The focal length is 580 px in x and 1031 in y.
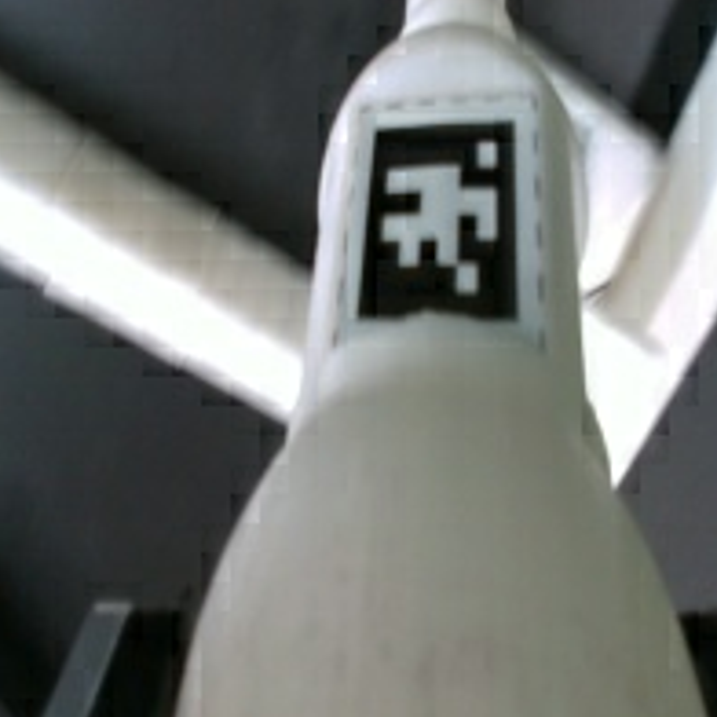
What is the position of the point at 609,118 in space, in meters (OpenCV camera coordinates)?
(0.089, -0.048, 0.202)

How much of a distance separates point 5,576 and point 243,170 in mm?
203

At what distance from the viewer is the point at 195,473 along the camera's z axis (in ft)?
0.935

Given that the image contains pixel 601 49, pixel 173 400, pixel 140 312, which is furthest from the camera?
pixel 173 400

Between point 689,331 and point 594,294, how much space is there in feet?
0.107

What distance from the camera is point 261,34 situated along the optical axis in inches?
8.03

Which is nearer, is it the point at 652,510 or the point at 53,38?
the point at 53,38

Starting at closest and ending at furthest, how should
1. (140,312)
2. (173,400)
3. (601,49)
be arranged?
(601,49) < (140,312) < (173,400)

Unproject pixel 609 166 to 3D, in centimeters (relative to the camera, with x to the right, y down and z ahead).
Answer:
(8.9, -3.8, 20.1)

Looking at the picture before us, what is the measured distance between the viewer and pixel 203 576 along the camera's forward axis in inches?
12.34

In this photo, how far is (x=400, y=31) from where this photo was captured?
0.201m

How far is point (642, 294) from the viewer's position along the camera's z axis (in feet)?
0.666

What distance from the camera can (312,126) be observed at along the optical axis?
0.707ft

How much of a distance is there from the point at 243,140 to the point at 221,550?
13.6 cm

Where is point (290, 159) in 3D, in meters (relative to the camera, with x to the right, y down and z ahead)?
(-0.026, -0.043, 0.221)

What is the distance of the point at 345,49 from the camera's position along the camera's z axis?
0.670ft

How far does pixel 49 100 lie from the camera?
0.713ft

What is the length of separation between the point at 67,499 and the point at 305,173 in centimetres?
16.4

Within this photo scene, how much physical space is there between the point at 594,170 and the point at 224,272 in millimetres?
140

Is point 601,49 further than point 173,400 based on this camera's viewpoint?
No

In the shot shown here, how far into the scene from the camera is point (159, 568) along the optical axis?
31.2 centimetres

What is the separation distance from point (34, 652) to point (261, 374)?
21.1 centimetres

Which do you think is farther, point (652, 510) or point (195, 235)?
point (652, 510)
